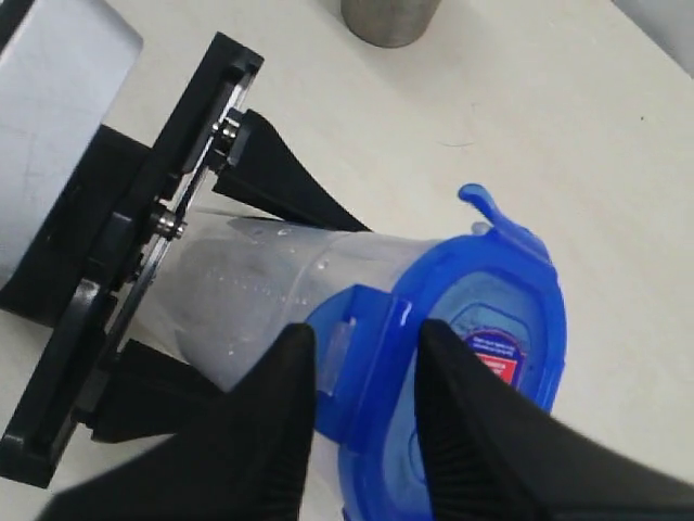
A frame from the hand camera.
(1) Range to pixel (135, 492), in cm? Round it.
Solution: ~6 centimetres.
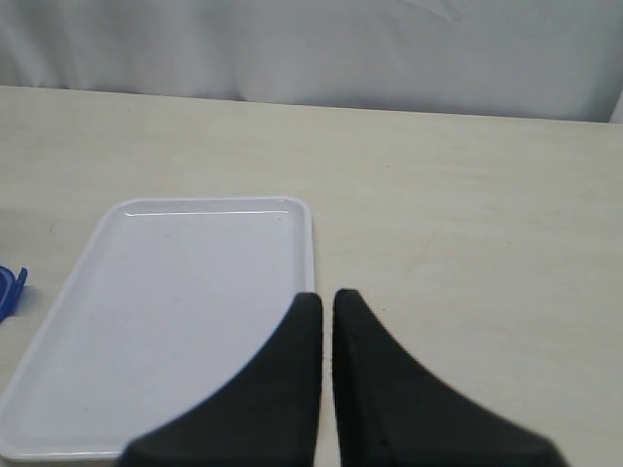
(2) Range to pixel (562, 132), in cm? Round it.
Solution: ~64 centimetres.
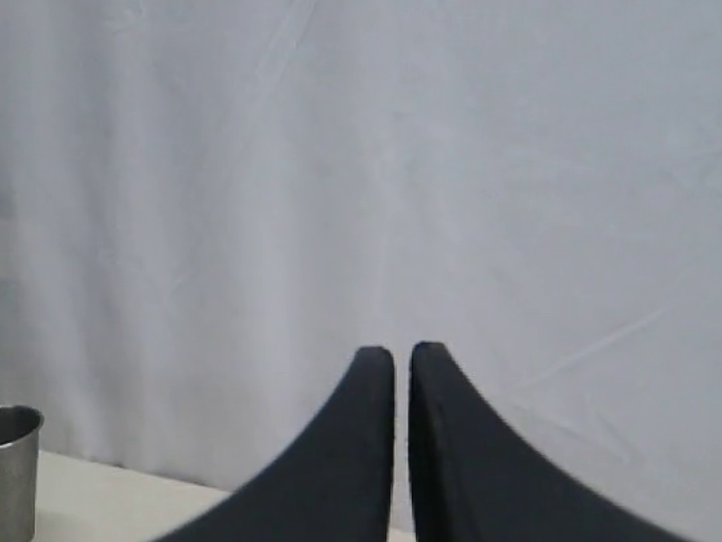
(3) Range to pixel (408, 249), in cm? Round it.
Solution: ~68 centimetres.
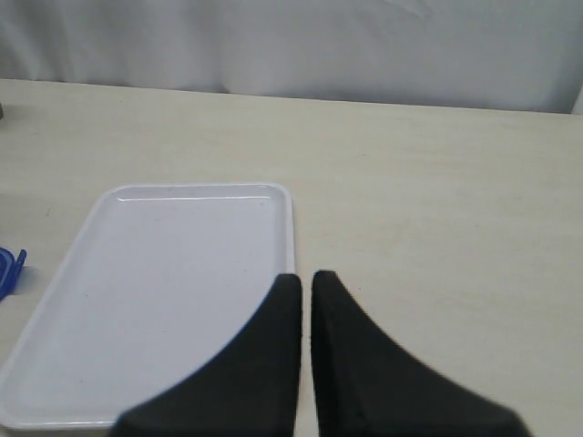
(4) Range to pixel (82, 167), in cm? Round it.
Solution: ~54 centimetres.
